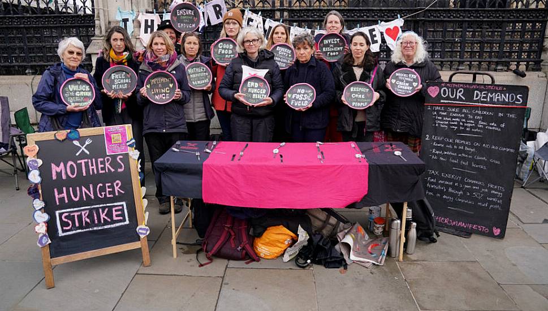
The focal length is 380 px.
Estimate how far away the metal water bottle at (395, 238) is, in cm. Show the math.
Edges: (395, 218), (393, 257)
Real size ≈ 37.4 cm
Apparent size = √((395 - 393)² + (257 - 218)²) = 39 px
Distance from the camera = focal length × real size / apparent size = 380 × 37.4 / 39 = 364.4 cm
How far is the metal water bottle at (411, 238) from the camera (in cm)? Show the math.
Edges: (414, 222), (408, 254)
Real size ≈ 31.2 cm
Apparent size = √((414 - 408)² + (254 - 222)²) = 33 px
Distance from the camera = focal length × real size / apparent size = 380 × 31.2 / 33 = 359.3 cm
